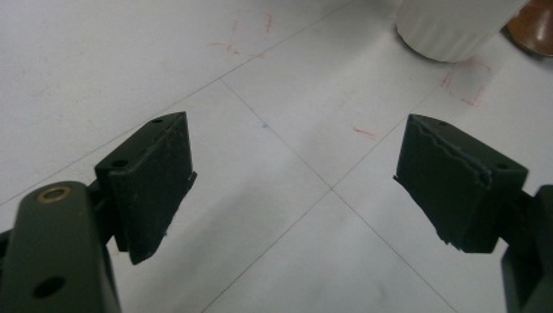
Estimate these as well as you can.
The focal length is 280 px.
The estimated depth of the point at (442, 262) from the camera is 13.6 cm.
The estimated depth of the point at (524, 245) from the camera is 6.1 cm.
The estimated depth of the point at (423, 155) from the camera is 8.8 cm.
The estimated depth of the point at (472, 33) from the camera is 17.0 cm.
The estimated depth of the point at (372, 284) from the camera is 12.8 cm.
